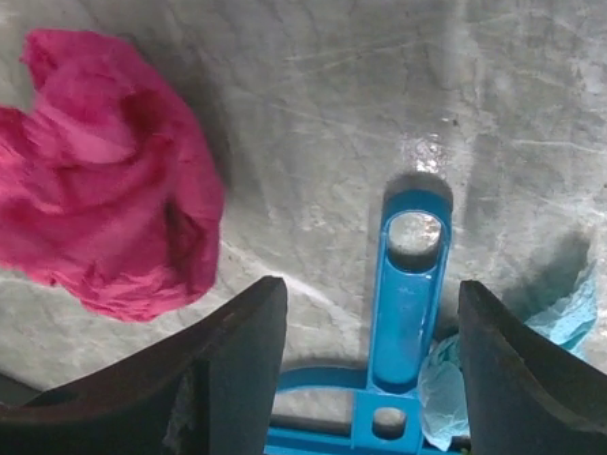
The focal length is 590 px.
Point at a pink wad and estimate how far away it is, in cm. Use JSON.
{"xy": [98, 192], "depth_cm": 12.4}
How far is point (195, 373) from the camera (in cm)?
8.5
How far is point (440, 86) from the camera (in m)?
0.133
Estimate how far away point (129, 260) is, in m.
0.134
